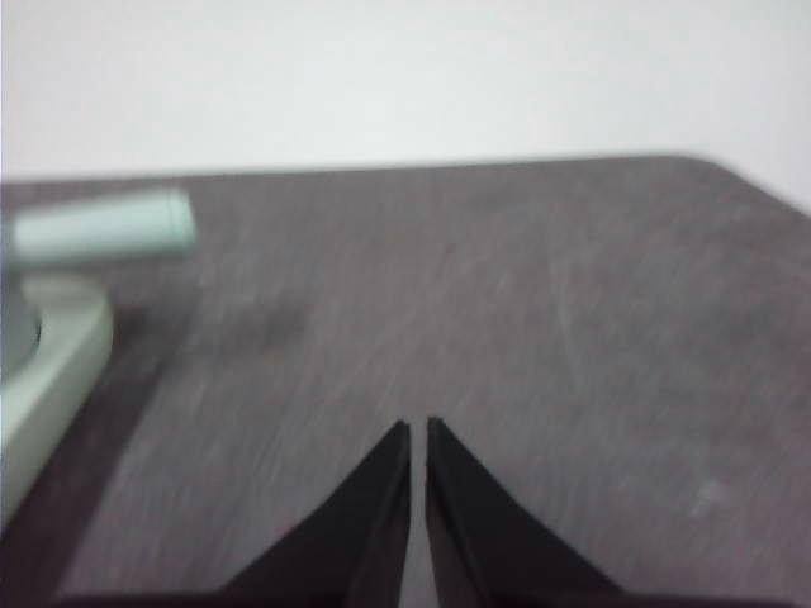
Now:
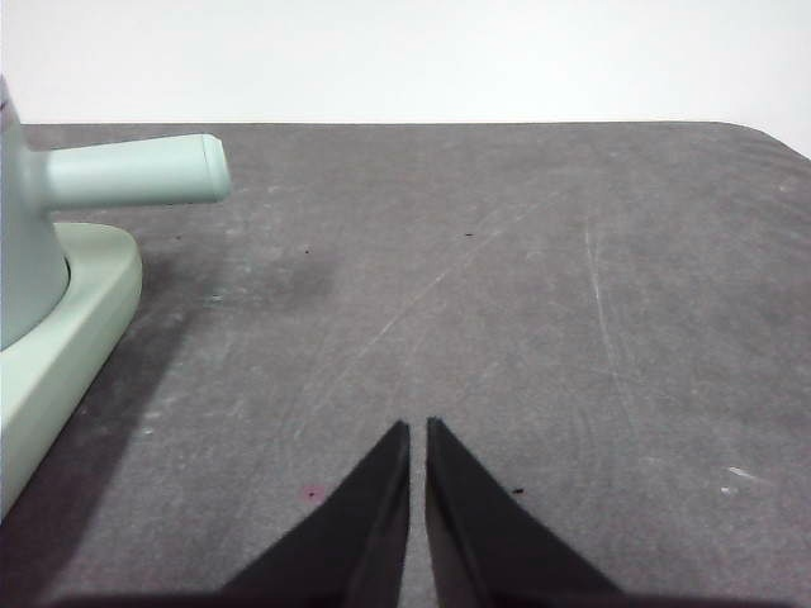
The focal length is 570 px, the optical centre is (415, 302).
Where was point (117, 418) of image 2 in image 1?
[90, 470]
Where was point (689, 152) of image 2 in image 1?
[646, 186]
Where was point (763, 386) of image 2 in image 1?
[727, 406]
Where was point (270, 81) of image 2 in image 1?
[240, 131]
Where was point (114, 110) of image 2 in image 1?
[84, 164]
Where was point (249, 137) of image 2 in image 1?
[218, 187]
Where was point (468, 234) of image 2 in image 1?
[438, 272]
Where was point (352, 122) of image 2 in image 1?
[322, 167]
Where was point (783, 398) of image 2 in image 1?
[747, 416]
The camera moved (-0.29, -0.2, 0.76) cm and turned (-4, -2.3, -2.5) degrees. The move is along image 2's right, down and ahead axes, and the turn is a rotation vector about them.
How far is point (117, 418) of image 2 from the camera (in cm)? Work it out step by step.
Match in image 1: (90, 470)
Lens distortion: small
Without the rotation = (90, 470) rotated by (4, 2.3, 2.5) degrees = (119, 411)
Shift in y = 411 - 418 = -7 px, too small to triangulate
Depth ≈ 28.1 cm
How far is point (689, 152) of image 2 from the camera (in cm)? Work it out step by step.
Match in image 1: (646, 186)
Lens distortion: small
Without the rotation = (646, 186) rotated by (4, 2.3, 2.5) degrees = (683, 153)
Shift in x = 683 - 689 = -6 px, too small to triangulate
Depth ≈ 61.2 cm
